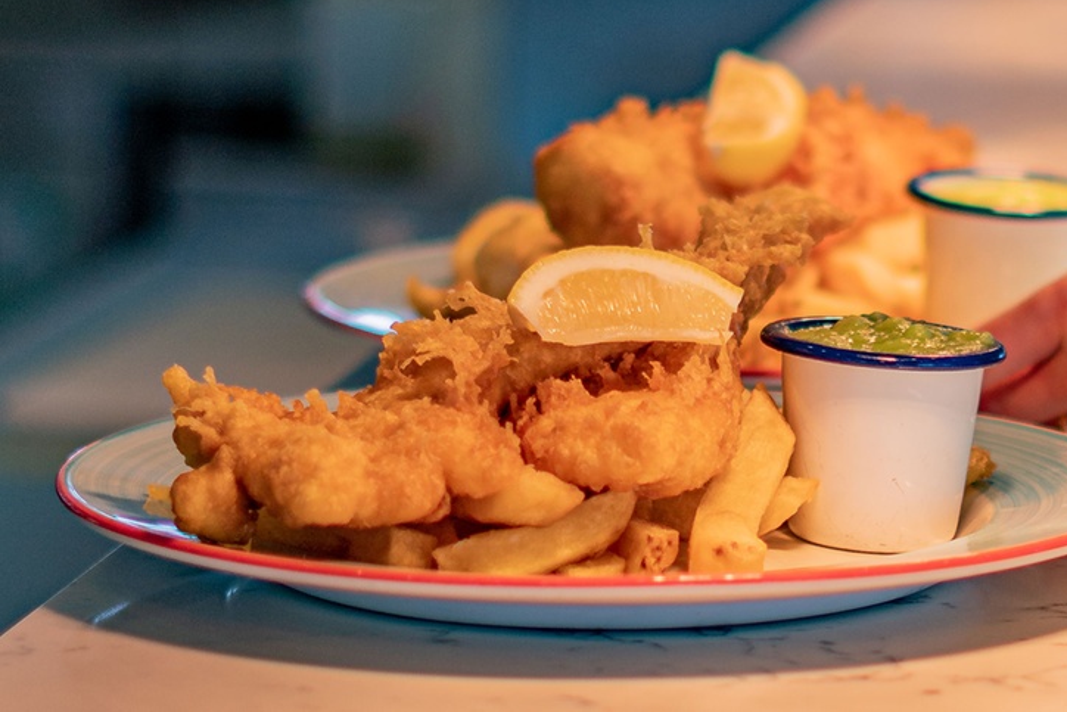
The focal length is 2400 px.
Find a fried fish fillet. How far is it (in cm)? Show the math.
Location: (684, 176)
Edges: (537, 185), (970, 143)
Apparent span = sqrt((970 - 537)**2 + (185 - 143)**2) = 435 px
Actual span ~ 17.2 cm
Depth = focal length * actual span / apparent span = 2400 * 17.2 / 435 = 94.9 cm
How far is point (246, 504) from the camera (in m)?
0.619
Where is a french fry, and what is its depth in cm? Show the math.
Location: (543, 540)
Edges: (439, 568), (631, 516)
Apparent span = sqrt((631 - 439)**2 + (568 - 516)**2) = 199 px
Actual span ~ 5.1 cm
Depth = focal length * actual span / apparent span = 2400 * 5.1 / 199 = 61.5 cm
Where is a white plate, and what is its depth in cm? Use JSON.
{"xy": [795, 580], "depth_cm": 58.0}
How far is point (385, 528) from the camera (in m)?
0.609
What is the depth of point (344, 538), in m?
0.618
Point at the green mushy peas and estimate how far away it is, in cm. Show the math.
Location: (896, 336)
Edges: (793, 332), (996, 342)
Apparent span = sqrt((996 - 793)**2 + (342 - 332)**2) = 203 px
Actual span ~ 5.7 cm
Depth = focal length * actual span / apparent span = 2400 * 5.7 / 203 = 67.4 cm
